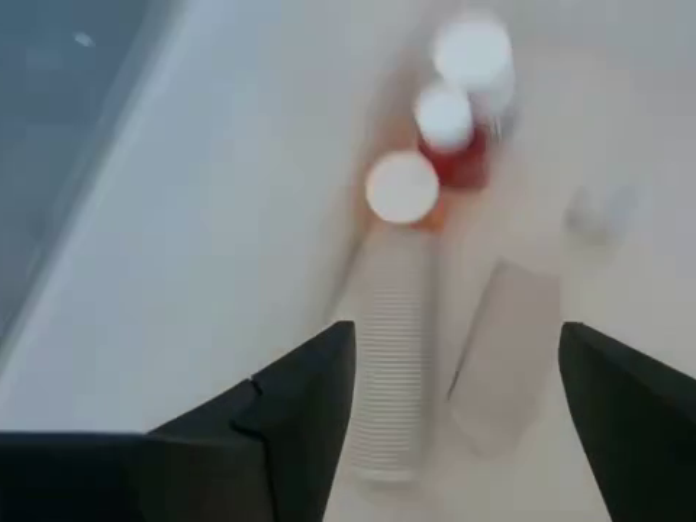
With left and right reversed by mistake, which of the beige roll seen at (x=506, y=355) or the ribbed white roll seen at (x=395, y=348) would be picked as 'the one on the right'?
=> the ribbed white roll
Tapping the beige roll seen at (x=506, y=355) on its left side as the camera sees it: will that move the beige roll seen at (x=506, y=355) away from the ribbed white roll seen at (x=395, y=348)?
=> yes
